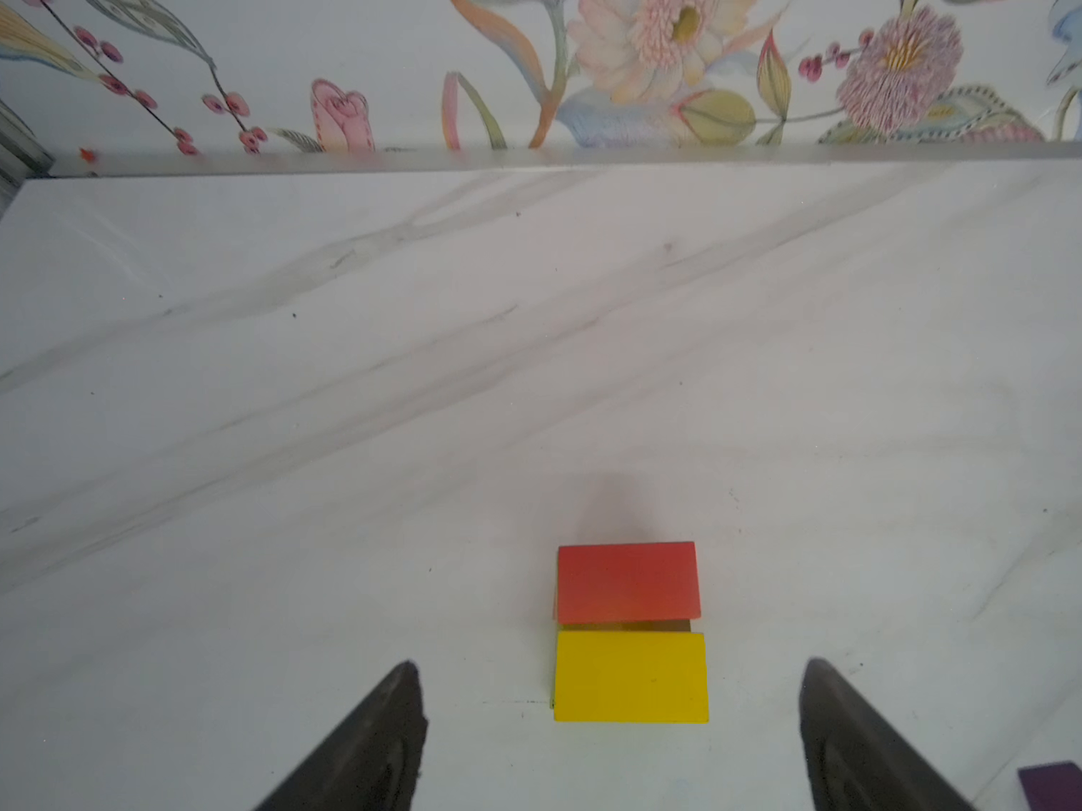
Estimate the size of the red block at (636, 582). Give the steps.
True size ≈ 5.9 cm
Opposite edges: (558, 585), (697, 580)
Size in the image = √((697 − 558)² + (585 − 580)²) = 139 px
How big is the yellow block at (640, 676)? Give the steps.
True size ≈ 6.0 cm
Opposite edges: (555, 675), (705, 677)
Size in the image = √((705 − 555)² + (677 − 675)²) = 150 px
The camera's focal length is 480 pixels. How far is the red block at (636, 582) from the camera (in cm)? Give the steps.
Distance from the camera = focal length × true size ÷ size in the image = 480 × 5.9 ÷ 139 = 20.4 cm
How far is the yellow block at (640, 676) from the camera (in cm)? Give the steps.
Distance from the camera = focal length × true size ÷ size in the image = 480 × 6.0 ÷ 150 = 19.2 cm
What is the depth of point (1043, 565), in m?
0.27
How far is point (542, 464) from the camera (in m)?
0.29
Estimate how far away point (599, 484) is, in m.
0.28
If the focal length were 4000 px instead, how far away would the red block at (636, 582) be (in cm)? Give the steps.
Distance from the camera = focal length × true size ÷ size in the image = 4000 × 5.9 ÷ 139 = 169.8 cm
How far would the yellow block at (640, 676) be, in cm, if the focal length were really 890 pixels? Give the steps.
Distance from the camera = focal length × true size ÷ size in the image = 890 × 6.0 ÷ 150 = 35.6 cm
